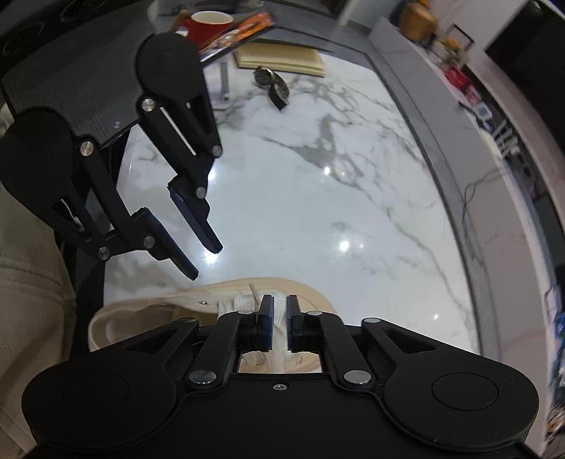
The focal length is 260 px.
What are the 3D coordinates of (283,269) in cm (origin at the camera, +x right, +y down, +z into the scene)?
(0.4, 3.8, 31.5)

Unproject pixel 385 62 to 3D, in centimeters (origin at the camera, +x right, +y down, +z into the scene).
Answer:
(89.3, -149.4, 176.3)

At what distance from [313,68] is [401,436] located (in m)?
0.628

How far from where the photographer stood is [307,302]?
0.800ft

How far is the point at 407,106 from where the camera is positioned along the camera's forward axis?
149.7 cm

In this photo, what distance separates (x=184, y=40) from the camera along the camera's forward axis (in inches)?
4.35

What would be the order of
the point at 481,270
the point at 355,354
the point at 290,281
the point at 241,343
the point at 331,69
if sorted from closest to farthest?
1. the point at 355,354
2. the point at 241,343
3. the point at 290,281
4. the point at 331,69
5. the point at 481,270

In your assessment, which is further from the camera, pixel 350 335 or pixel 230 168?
pixel 230 168

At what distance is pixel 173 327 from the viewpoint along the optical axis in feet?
0.288

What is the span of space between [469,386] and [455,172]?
5.408 ft

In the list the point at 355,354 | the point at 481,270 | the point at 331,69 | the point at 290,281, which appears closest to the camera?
the point at 355,354

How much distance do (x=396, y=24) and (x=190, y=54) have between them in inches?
101.29

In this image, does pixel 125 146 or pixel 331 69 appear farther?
pixel 331 69

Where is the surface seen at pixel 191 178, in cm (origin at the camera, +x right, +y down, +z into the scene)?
(-5.1, -3.4, 14.5)

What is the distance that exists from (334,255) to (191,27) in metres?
0.486

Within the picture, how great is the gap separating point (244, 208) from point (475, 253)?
133.4cm

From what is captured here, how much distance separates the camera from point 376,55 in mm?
1781

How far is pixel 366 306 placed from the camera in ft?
1.084

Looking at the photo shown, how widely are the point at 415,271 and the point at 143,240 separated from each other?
38.6cm

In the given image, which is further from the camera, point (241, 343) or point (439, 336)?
point (439, 336)

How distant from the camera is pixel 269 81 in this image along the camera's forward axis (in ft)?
1.390

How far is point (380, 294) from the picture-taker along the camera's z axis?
1.130 feet

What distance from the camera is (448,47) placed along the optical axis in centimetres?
126.6
